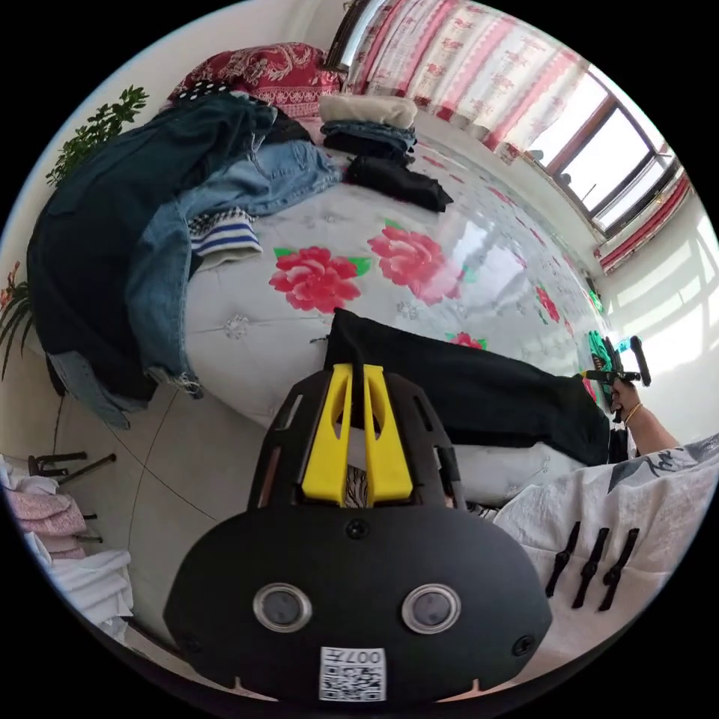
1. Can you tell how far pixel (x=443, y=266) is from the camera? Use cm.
I'd say 40.2 cm.
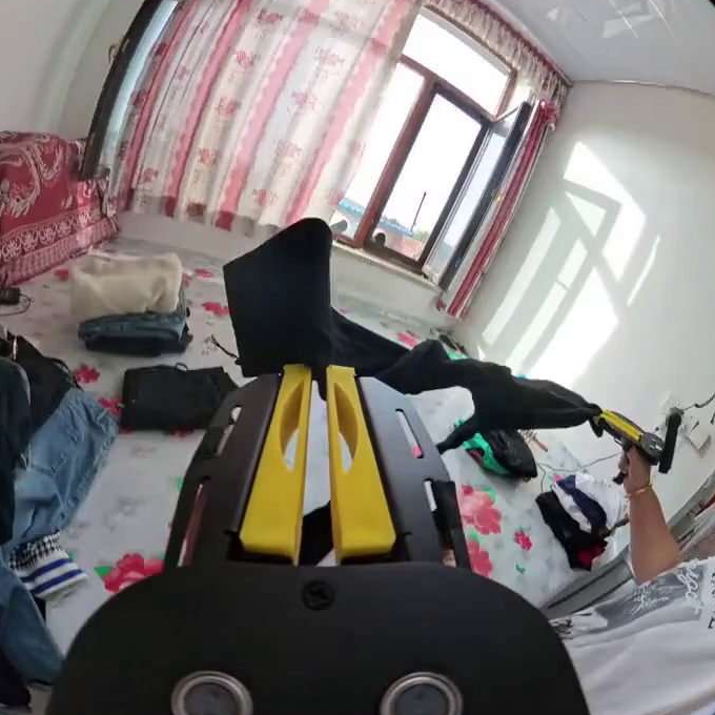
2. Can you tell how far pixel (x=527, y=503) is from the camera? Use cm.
I'd say 103.2 cm.
